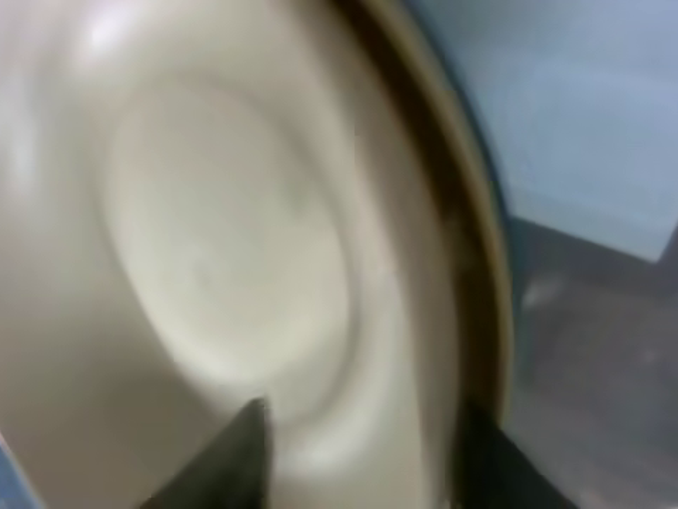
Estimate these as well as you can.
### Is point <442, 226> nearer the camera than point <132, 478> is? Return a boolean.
True

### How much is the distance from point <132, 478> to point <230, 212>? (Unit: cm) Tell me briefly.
Roughly 10.8 cm in a straight line.

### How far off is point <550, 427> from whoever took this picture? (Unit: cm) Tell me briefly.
Looks like 15.3 cm.

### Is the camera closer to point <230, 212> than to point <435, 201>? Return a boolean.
False

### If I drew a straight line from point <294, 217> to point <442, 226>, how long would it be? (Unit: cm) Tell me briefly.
It comes to 4.7 cm.

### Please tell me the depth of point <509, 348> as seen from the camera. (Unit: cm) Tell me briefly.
Around 14.8 cm.

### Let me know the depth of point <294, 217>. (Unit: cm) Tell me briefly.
I'd estimate 14.7 cm.

